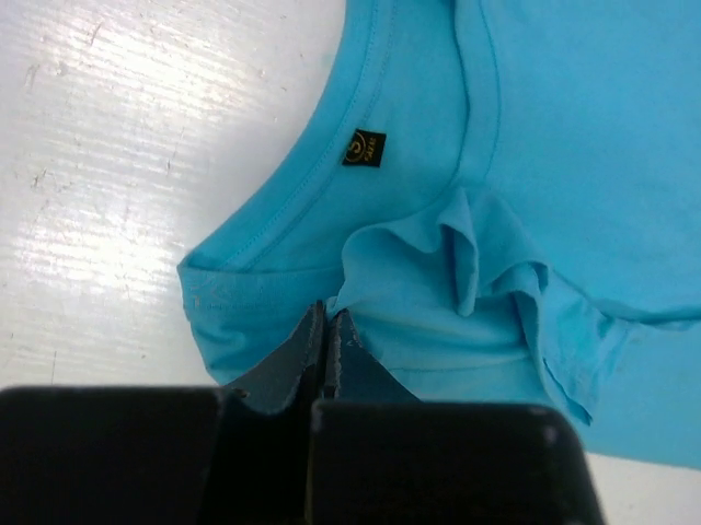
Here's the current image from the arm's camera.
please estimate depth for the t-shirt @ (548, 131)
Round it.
8 inches

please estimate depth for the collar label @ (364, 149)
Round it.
8 inches

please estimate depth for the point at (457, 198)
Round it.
8 inches

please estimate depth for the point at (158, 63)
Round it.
7 inches

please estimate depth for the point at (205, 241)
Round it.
7 inches

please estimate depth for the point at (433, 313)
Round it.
8 inches

